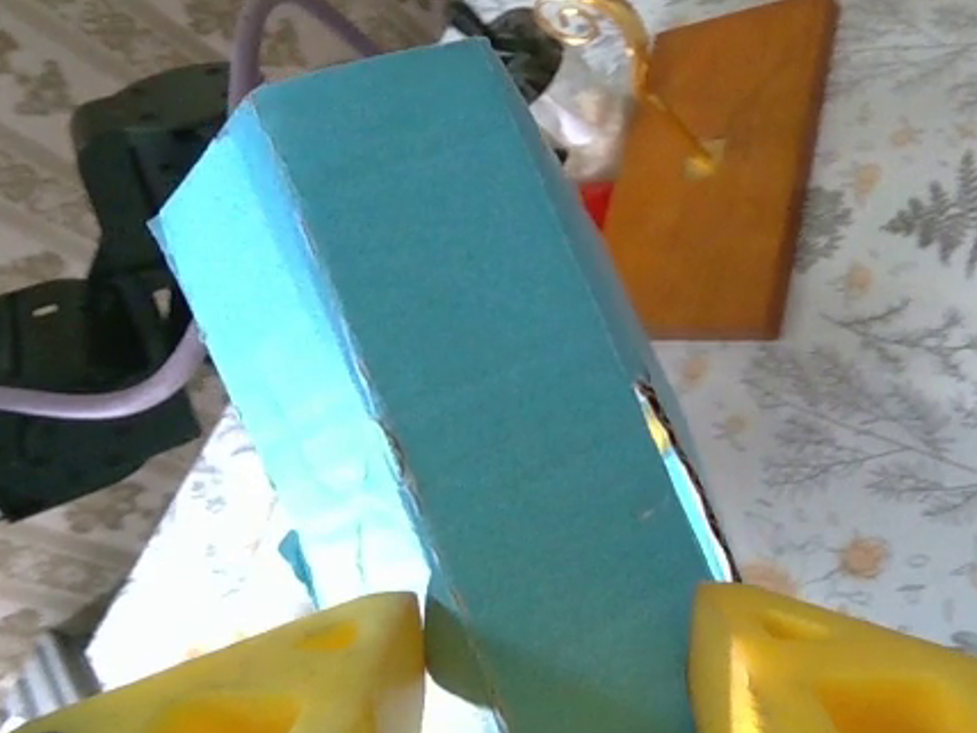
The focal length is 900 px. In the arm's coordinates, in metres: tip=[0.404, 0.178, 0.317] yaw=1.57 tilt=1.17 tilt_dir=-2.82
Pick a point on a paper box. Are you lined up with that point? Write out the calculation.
Paper box: pixel (473, 384)
Where the gripper would land if lowered straight down: (559, 631)
Gap right in the image ~ 0.003 m
Gap up in the image ~ 0.021 m
Image right, in the arm's axes = (cos(yaw), sin(yaw)) = (cos(1.57), sin(1.57)) = (0.001, 1.000)
Image up, in the arm's axes = (-sin(yaw), cos(yaw)) = (-1.000, 0.001)
Move = gap right * image right + gap up * image up = 0.003 * (0.001, 1.000) + 0.021 * (-1.000, 0.001) = (-0.021, 0.003) m
Target = tip + move = (0.404, 0.178) + (-0.021, 0.003) = (0.383, 0.181) m
Length of the move = sqrt((-0.021)**2 + 0.003**2) = 0.021 m
Lined up (within 0.02 m)? 0.021 >= 0.02, so no
